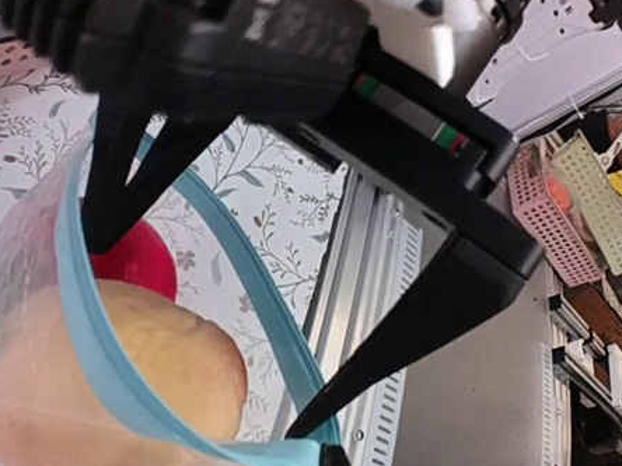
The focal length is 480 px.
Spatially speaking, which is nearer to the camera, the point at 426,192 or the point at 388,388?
the point at 426,192

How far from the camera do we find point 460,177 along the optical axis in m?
0.105

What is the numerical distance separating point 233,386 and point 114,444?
0.122 feet

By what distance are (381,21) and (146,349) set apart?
0.102 meters

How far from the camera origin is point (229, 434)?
124mm

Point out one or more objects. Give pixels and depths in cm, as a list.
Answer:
- light-blue zipper [137, 417]: 10.1 cm

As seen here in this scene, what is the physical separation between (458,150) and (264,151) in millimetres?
379

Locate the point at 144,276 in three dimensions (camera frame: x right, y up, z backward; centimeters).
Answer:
(-6.9, -1.8, -19.0)

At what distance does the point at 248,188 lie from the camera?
438mm

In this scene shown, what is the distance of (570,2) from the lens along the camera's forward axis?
358 mm

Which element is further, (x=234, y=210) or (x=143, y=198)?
(x=234, y=210)

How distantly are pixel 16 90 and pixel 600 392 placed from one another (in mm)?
1038

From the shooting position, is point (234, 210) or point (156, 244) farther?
point (234, 210)

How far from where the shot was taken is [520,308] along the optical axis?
0.716 meters

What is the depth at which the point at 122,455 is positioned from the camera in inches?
4.19

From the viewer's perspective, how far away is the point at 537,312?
75.9 centimetres

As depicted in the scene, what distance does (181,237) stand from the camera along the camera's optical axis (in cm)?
37.1

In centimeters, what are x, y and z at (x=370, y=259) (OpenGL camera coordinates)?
(6.4, -2.9, -51.3)
